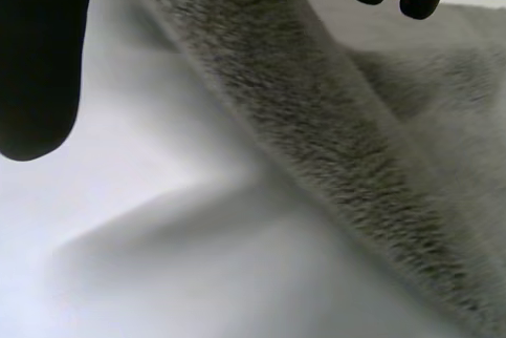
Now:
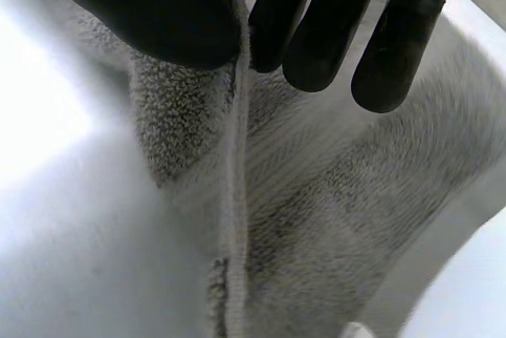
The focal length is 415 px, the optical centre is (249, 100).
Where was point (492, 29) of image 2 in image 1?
out of view
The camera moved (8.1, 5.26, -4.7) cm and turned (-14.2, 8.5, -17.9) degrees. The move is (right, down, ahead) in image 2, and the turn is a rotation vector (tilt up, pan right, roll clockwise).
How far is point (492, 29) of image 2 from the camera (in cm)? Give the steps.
In image 1: out of view, so can't triangulate
Depth ≈ 54.0 cm
